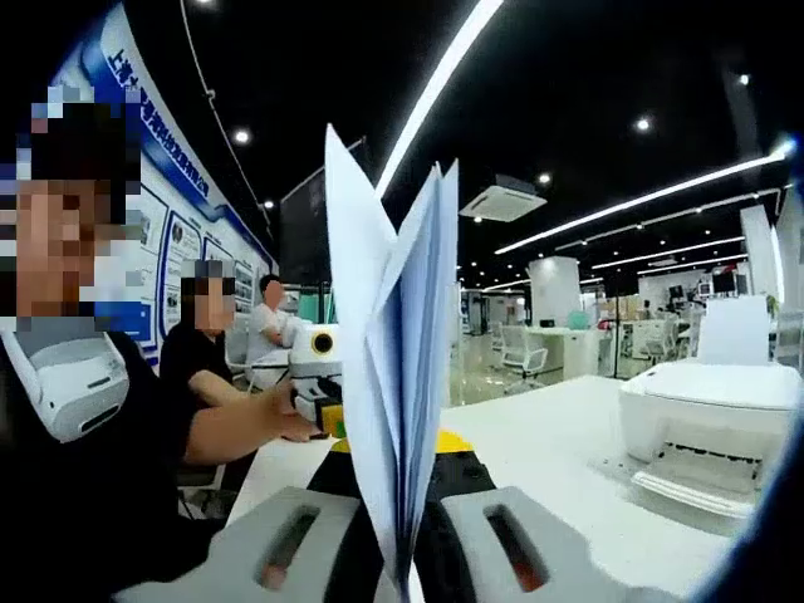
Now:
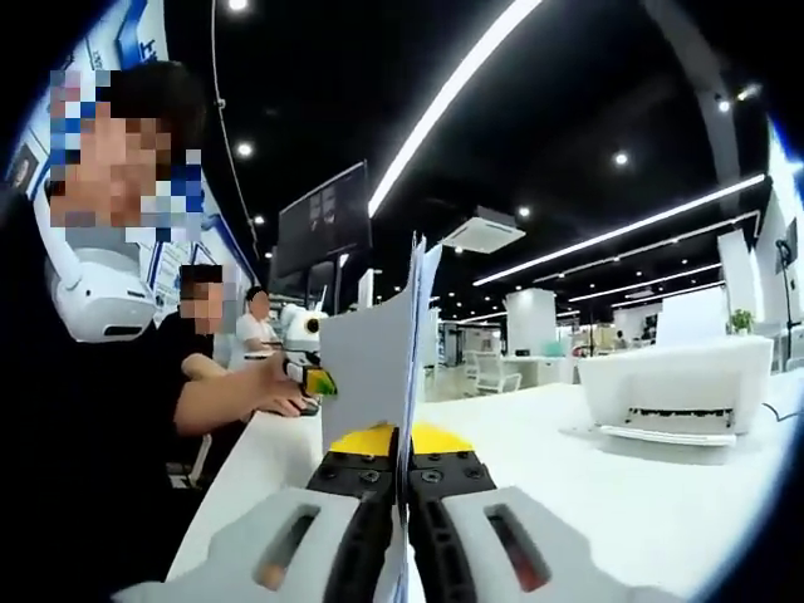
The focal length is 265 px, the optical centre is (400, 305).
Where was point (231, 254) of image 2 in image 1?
[244, 240]
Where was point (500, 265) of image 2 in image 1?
[522, 233]
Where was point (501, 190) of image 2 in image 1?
[520, 157]
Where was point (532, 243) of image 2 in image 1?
[553, 210]
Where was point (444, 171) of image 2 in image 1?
[457, 139]
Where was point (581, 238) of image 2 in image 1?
[603, 205]
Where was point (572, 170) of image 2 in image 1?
[592, 135]
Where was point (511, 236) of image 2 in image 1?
[532, 204]
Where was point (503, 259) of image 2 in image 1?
[524, 227]
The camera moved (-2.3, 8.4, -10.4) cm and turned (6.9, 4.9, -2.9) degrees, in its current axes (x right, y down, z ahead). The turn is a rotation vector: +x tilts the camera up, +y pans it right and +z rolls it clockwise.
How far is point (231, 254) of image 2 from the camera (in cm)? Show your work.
Same point in image 1: (244, 240)
Lens distortion: too large to triangulate
Estimated depth ≈ 353.1 cm
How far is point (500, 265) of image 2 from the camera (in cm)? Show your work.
Same point in image 1: (522, 233)
Lens distortion: too large to triangulate
Estimated depth ≈ 492.3 cm
